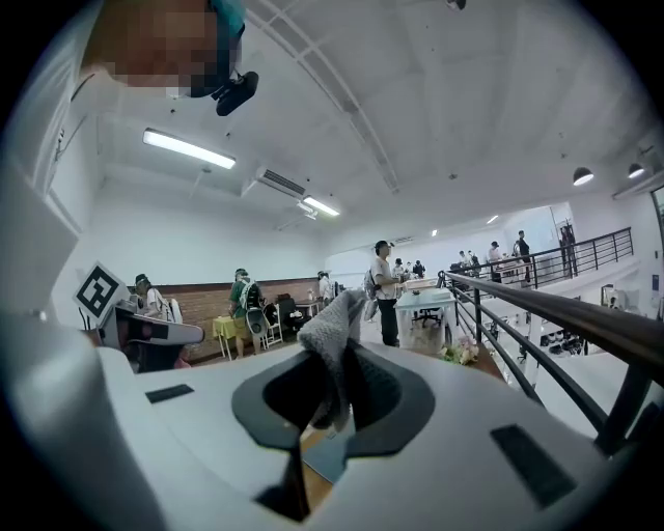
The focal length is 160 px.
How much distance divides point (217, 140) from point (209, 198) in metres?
1.264

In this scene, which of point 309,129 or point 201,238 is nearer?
point 309,129

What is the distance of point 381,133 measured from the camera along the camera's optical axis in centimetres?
215.3

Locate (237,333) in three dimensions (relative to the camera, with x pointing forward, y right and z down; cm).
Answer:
(215.8, -162.8, 115.4)

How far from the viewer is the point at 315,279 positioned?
4.841 meters

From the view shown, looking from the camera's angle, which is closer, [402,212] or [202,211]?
[202,211]

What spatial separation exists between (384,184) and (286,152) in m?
2.346

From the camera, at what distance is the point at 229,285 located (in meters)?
2.716

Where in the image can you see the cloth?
(337, 331)

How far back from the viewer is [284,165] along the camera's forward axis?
247.6cm

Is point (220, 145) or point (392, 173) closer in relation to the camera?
point (220, 145)

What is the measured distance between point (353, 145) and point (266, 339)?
12.775 ft

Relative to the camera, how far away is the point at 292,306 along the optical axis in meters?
3.555

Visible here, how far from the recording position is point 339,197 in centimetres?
387.8

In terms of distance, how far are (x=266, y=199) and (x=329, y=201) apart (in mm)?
1880

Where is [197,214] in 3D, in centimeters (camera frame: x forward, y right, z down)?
(226.1, -258.1, -88.4)

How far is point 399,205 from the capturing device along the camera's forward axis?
12.725 ft

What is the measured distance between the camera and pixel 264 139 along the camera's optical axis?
1.861 meters
